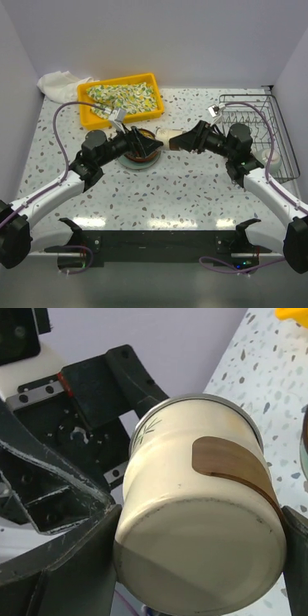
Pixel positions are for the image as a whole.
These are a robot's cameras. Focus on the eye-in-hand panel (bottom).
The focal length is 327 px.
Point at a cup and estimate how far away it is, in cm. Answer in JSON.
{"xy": [201, 535], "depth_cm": 10.5}
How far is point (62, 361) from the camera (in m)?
0.251
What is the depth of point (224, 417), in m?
0.152
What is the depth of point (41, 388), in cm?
22.9
